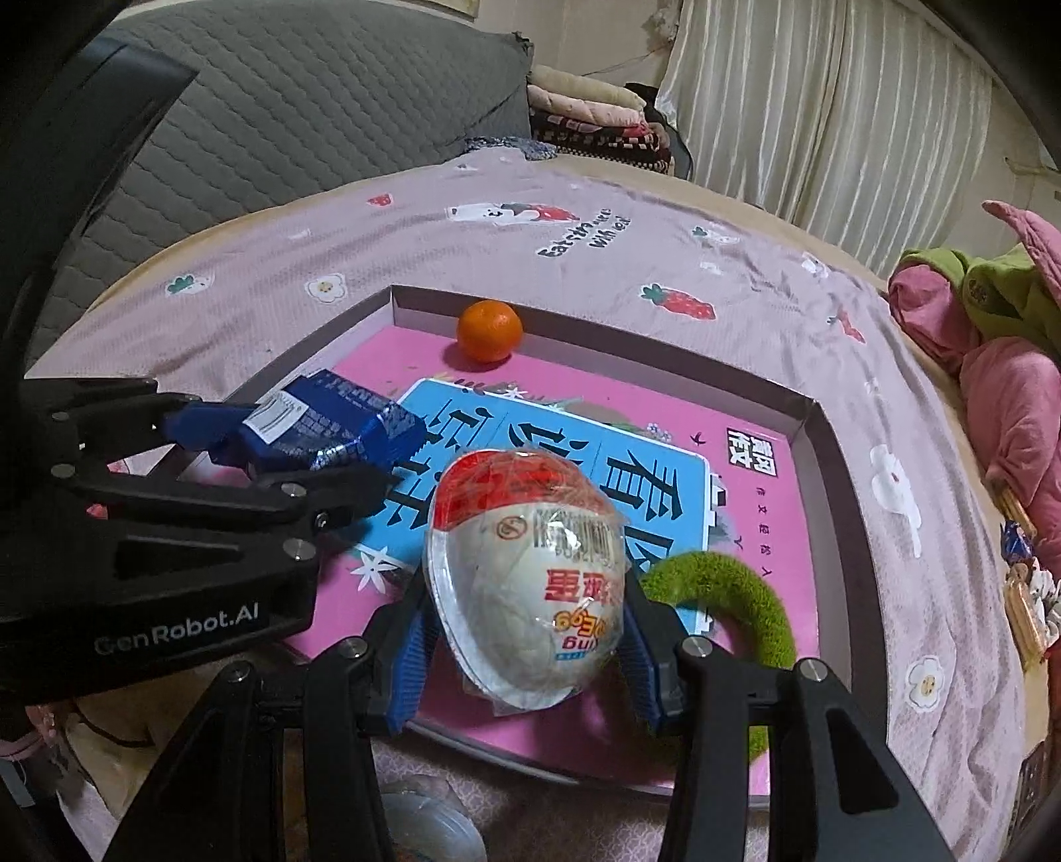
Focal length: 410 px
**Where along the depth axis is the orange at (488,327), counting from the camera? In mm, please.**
About 227 millimeters.

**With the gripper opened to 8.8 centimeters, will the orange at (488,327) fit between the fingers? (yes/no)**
Yes

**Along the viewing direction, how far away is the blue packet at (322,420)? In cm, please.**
It's about 13.0 centimeters away.

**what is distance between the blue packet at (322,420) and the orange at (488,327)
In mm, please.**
I get 126 millimeters.

